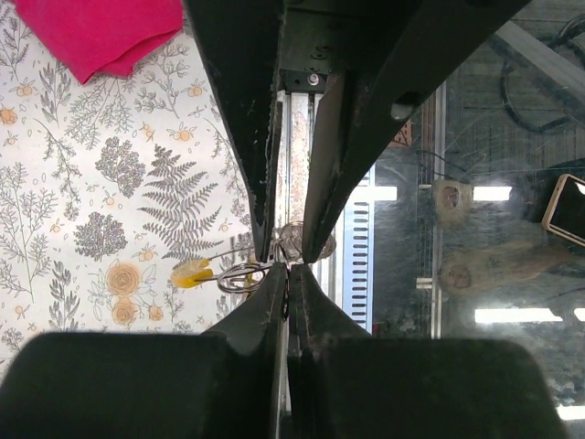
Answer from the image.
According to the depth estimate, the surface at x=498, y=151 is 47.9 cm from the camera.
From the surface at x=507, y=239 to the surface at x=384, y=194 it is 18.4 cm.
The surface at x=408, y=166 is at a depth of 46.7 cm.
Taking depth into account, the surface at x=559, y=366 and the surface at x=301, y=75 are 52.9 cm apart.
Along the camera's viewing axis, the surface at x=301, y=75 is 44.5 cm out.
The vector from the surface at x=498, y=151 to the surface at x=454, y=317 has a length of 23.3 cm.
